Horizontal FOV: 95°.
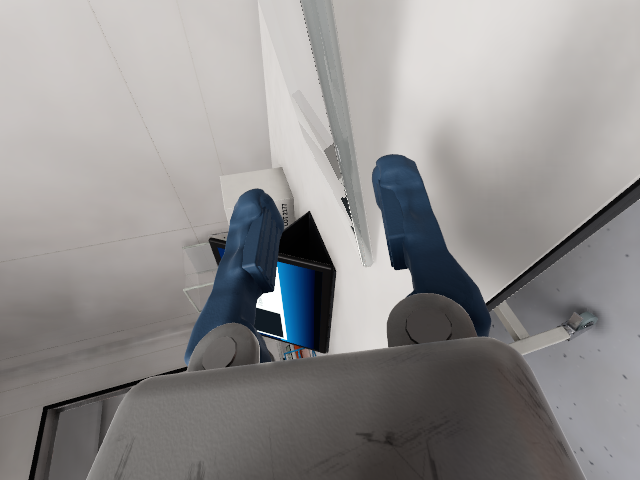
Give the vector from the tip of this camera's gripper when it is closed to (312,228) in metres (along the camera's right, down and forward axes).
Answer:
(-0.015, -0.002, 0.387)

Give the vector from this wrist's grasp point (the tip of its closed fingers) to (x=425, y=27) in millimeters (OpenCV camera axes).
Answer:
(53, -92, 31)

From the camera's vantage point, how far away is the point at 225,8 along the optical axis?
25.14 inches

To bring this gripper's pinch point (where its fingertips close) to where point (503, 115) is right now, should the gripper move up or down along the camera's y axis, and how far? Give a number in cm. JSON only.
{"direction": "up", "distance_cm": 3.3}

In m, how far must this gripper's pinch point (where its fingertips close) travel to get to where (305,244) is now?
0.44

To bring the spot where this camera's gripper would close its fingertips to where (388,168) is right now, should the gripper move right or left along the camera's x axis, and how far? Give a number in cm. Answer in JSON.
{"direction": "right", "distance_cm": 2.2}

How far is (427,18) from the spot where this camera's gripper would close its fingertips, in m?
0.11

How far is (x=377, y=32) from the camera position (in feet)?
0.65

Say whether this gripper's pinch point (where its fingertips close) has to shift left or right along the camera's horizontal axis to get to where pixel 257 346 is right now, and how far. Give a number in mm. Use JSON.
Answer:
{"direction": "left", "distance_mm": 18}

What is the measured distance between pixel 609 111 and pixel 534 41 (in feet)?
0.12

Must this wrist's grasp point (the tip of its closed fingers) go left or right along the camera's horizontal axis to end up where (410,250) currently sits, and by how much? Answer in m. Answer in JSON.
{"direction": "right", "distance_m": 0.023}

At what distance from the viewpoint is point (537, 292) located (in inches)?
45.36

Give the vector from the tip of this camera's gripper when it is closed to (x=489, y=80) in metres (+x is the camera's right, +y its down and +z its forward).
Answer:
(0.069, -0.049, 0.001)

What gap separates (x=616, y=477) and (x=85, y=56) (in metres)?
1.97

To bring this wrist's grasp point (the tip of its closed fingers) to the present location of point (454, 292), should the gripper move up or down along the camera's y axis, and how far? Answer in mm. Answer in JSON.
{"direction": "down", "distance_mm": 30}

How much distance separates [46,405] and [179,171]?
153.5cm

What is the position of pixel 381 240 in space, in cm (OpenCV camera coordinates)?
(5.4, 0.0, 25.7)

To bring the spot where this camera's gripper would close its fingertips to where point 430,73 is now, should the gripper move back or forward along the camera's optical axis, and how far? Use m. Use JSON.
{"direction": "forward", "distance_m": 0.034}

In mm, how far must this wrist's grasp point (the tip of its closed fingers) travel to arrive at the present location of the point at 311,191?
361

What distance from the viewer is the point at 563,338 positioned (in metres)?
0.93
